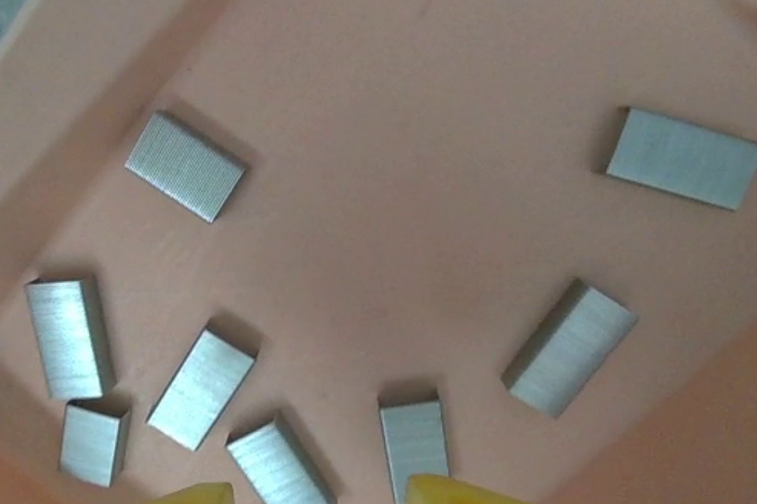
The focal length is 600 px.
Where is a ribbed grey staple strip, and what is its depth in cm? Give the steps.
Pixel: (174, 155)
Opposite edges: (140, 136), (229, 195)
Span in pixels = sqrt((229 - 140)**2 + (195 - 136)**2) = 107 px
Actual span ~ 1.9 cm
Distance from the camera = focal length * actual span / span in pixels = 600 * 1.9 / 107 = 10.7 cm
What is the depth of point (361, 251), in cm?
11.9
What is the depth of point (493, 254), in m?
0.117
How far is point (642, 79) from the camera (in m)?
0.106
